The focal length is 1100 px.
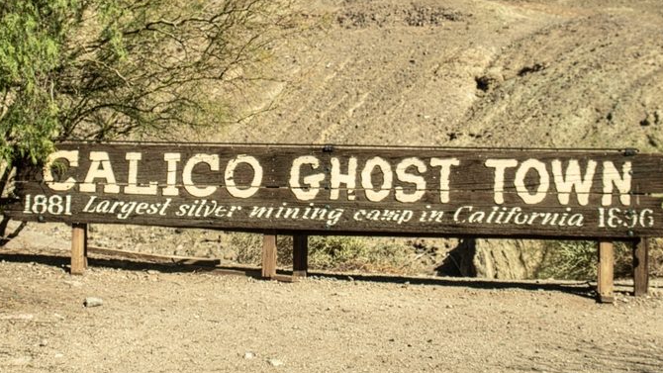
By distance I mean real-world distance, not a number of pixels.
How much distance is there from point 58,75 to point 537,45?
84.8 ft

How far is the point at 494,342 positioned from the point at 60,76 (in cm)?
592

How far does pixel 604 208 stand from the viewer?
34.0 feet

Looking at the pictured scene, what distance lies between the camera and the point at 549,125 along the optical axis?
95.1ft

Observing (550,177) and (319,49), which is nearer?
(550,177)

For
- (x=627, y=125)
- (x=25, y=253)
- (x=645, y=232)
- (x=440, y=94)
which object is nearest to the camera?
(x=645, y=232)

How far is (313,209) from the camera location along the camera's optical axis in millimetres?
10673

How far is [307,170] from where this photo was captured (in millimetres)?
10720

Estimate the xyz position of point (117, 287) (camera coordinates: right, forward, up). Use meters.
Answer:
(-2.06, 10.52, -0.97)

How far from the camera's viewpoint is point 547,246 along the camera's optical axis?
15.3 meters

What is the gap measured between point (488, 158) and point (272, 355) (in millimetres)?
3284

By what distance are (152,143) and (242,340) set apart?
2.91m

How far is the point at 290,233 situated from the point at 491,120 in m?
21.0

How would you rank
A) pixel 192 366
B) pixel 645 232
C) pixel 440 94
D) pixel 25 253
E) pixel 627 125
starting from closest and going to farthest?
pixel 192 366, pixel 645 232, pixel 25 253, pixel 627 125, pixel 440 94

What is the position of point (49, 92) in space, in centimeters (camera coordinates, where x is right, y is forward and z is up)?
(-287, 1103, 96)

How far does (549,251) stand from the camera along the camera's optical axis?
50.2ft

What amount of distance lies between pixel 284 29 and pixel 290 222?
191 inches

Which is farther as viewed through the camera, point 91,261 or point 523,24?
point 523,24

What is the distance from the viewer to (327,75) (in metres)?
37.5

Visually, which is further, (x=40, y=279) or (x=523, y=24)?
(x=523, y=24)

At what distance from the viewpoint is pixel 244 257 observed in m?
15.5

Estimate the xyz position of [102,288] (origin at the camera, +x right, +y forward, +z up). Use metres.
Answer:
(-2.19, 10.46, -0.98)

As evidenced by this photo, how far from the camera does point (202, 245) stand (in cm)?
1824
